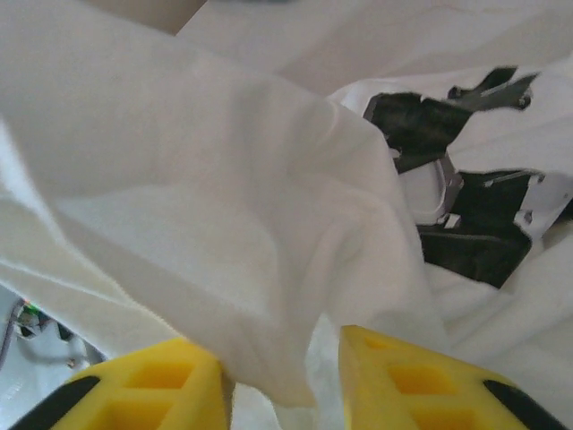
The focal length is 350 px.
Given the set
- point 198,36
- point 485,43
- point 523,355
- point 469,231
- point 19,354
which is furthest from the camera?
point 198,36

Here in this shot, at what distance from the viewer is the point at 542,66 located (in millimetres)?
257

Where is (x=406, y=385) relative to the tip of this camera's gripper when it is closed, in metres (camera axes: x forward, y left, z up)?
(-0.022, -0.024, -0.002)

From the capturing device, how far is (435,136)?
0.219 metres

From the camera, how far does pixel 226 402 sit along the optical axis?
0.222 ft

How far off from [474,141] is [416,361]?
0.174 m

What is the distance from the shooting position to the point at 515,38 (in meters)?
0.277

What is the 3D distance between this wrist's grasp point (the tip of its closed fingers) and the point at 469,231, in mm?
100

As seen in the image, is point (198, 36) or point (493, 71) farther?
point (198, 36)

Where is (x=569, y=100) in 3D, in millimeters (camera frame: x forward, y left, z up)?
(196, -160, 64)

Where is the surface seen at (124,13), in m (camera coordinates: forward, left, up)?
(0.592, 0.272, 0.342)

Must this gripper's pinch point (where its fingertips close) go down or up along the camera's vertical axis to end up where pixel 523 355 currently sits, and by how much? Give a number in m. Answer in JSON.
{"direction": "down", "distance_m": 0.043}

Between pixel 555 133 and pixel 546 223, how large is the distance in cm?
5.6

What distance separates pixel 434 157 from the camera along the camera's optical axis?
0.215 metres

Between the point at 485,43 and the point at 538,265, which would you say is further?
the point at 485,43

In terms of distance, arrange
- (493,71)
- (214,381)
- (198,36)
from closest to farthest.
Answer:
(214,381) → (493,71) → (198,36)

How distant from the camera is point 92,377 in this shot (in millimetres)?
64

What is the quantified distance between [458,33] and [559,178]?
213 mm

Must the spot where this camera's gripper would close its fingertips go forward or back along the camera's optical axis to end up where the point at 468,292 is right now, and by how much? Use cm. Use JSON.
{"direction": "forward", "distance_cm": 4.9}

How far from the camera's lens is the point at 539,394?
17.9 cm

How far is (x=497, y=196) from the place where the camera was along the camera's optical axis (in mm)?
157

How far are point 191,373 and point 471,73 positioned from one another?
0.291m

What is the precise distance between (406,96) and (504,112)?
2.47 inches

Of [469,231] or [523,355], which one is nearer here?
[469,231]

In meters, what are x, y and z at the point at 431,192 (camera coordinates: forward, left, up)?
(0.176, -0.073, 0.011)

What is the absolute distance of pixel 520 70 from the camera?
9.28 inches

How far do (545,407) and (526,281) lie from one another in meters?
0.075
